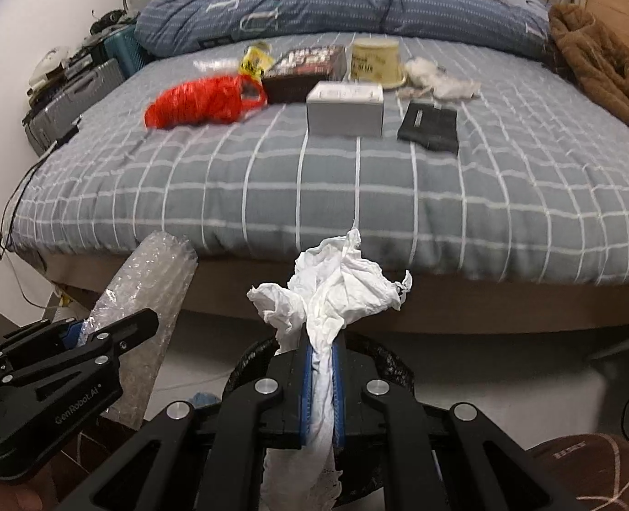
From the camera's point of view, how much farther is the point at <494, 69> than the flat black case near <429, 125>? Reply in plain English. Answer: 197 mm more distance.
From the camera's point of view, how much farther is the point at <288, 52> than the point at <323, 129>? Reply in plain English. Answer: 118 mm more distance.
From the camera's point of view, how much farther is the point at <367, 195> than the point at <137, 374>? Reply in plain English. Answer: 84 mm more distance.
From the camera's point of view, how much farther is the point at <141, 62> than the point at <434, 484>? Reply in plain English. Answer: 826 mm more distance.
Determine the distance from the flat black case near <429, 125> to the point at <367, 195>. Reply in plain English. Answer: Best guess: 117 mm.
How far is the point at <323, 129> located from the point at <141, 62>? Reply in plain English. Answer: Looks like 1256 mm.
